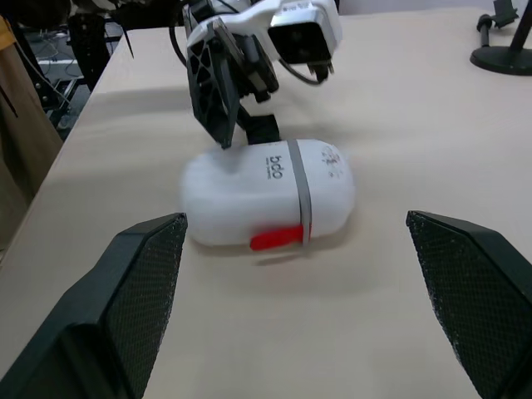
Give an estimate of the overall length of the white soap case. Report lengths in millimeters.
110 millimeters
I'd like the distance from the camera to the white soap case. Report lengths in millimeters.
193 millimeters
